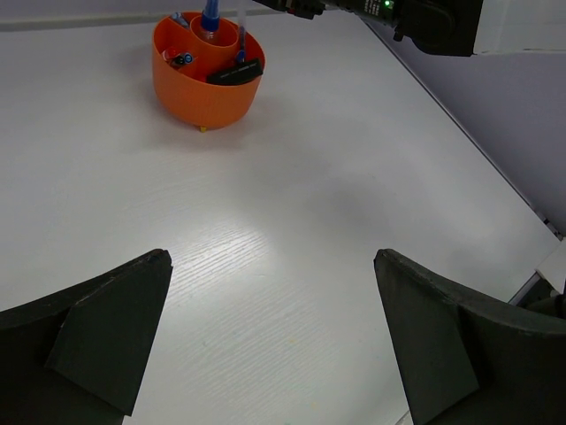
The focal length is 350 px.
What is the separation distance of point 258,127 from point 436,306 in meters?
0.48

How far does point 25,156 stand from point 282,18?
1.795 feet

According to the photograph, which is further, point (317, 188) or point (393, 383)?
point (317, 188)

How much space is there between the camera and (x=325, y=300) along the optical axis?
437 mm

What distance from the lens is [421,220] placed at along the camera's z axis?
0.56 meters

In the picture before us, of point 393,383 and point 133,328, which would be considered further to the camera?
point 393,383

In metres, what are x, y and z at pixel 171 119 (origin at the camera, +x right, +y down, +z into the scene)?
(-0.163, -0.140, 0.490)

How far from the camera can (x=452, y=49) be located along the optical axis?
1.109 feet

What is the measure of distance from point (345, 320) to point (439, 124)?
0.49 metres

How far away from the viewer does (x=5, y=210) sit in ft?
1.18

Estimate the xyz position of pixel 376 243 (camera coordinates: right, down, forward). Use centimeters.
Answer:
(13.3, 3.9, 50.8)

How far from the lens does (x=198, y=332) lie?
36.8cm

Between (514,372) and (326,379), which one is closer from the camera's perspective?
(514,372)

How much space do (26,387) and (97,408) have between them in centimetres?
3.1

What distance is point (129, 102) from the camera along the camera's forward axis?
0.48 metres

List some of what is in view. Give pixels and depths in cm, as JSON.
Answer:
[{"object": "tub", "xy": [199, 93], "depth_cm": 43.1}, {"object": "black marker", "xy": [234, 71], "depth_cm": 42.8}]

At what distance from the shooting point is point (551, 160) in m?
0.67

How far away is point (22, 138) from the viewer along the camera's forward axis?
404 millimetres
